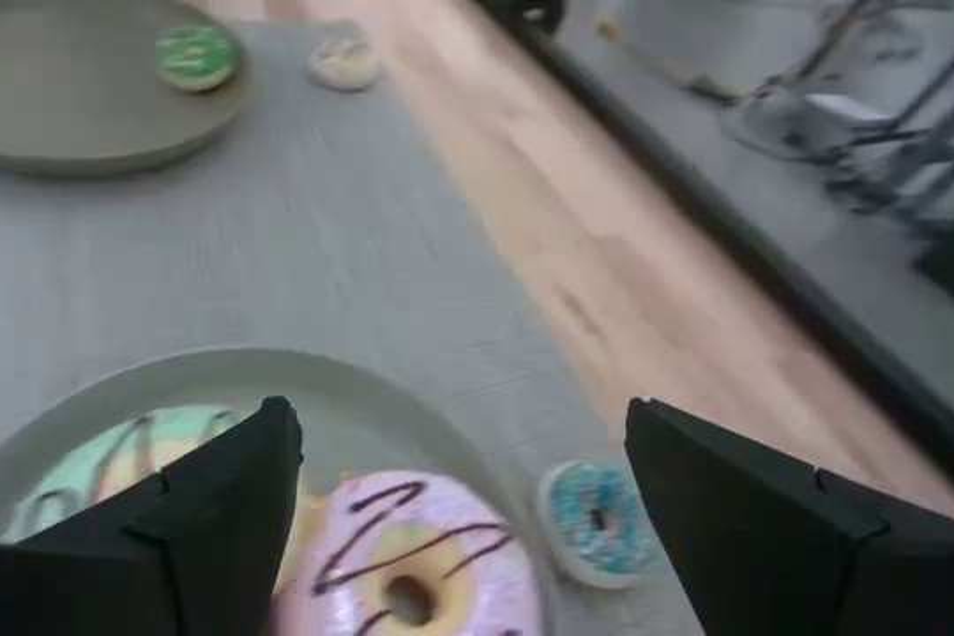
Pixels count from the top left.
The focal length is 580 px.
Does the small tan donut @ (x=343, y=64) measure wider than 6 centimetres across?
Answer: No
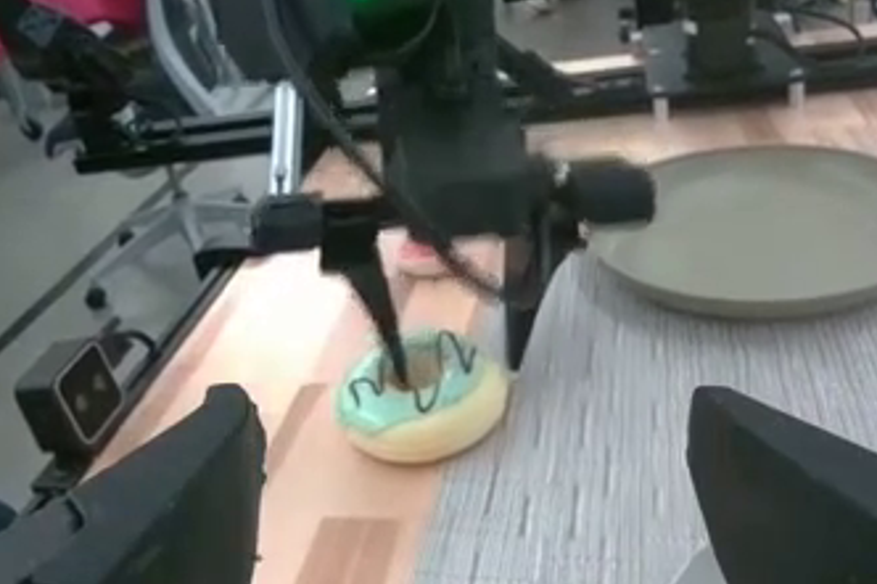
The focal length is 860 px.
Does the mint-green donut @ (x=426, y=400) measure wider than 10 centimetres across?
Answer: No
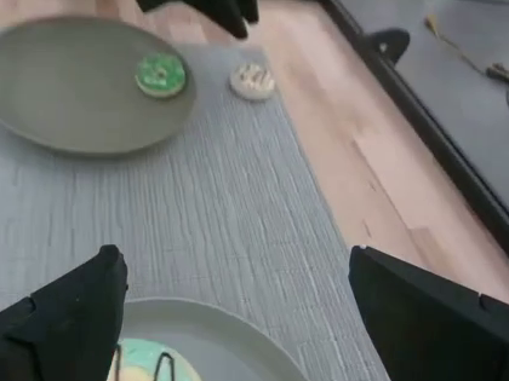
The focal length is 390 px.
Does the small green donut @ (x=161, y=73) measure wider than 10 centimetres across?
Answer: No
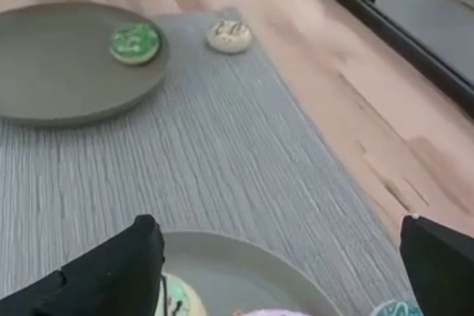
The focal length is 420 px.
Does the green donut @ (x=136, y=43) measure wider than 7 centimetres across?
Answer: No
